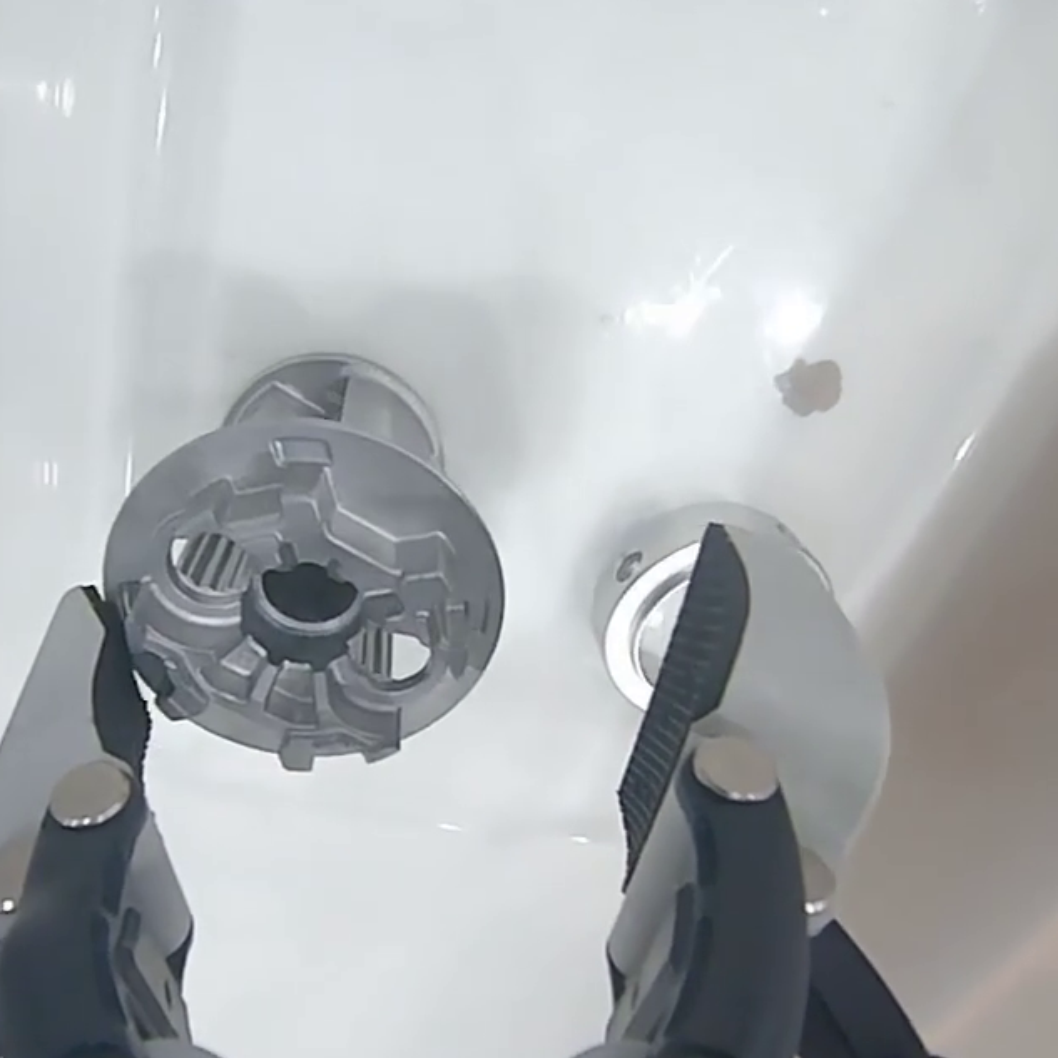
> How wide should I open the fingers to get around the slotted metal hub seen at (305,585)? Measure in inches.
Roughly 2.0 inches.
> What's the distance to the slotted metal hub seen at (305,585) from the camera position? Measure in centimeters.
About 11.6 centimeters.
